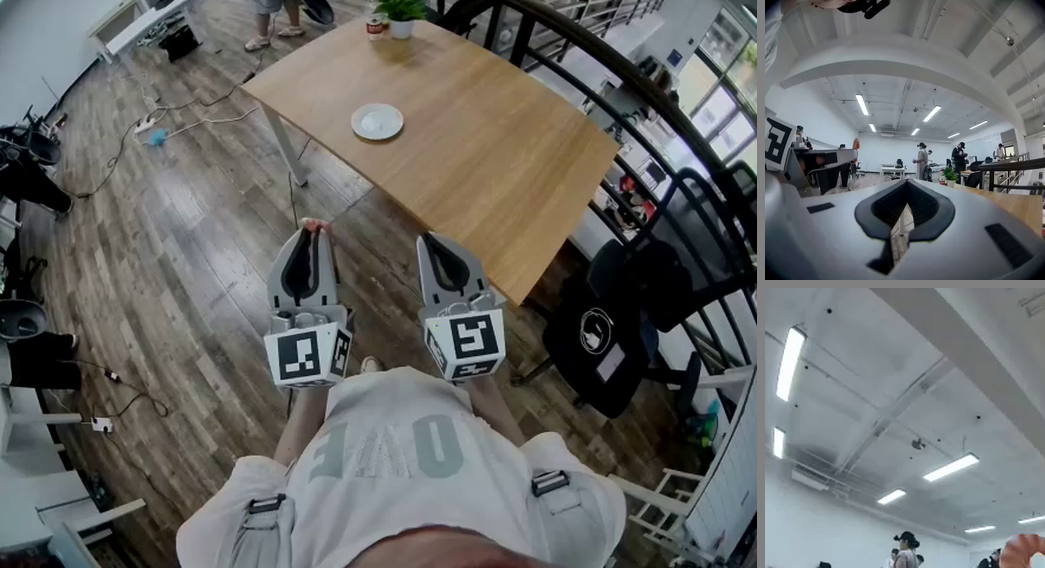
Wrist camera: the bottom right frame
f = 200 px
Of the spot at 947,327 and the spot at 1001,436, the one in front from the camera's view is the spot at 947,327.
The segment joining the spot at 931,452 and the spot at 1001,436 has a length of 5ft.
The spot at 925,544 sits 20ft from the camera.
